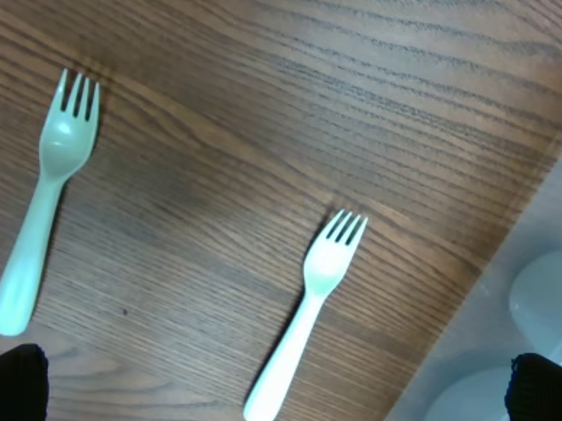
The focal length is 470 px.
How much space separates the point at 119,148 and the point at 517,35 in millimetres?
217

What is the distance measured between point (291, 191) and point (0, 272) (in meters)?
0.170

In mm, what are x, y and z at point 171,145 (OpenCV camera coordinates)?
(-58, -34, 247)

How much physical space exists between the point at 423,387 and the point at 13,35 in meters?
0.315

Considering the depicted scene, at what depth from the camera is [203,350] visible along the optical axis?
29.2cm

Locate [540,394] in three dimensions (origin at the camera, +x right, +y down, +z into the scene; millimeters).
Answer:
(47, 33, 85)

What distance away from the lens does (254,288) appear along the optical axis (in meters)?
0.280

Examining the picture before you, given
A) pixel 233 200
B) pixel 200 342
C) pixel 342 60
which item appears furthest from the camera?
pixel 200 342

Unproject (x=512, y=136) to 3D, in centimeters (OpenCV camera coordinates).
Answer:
(12.9, -4.1, 26.1)

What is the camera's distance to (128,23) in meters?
0.226

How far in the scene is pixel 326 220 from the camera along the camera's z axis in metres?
0.269

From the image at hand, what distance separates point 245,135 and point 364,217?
8.2cm

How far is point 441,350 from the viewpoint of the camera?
1.002 ft

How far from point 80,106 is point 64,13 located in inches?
1.72

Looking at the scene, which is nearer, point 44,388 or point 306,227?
point 44,388

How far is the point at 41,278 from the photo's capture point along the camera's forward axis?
0.267 m

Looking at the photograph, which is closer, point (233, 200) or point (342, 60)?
point (342, 60)

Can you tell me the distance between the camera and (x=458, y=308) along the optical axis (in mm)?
297

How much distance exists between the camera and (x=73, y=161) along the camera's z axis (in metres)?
0.238

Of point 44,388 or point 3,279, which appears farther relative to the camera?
point 3,279

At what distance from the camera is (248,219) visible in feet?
0.869

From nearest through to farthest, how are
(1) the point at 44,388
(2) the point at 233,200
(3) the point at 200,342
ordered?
1. (1) the point at 44,388
2. (2) the point at 233,200
3. (3) the point at 200,342

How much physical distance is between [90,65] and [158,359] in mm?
176
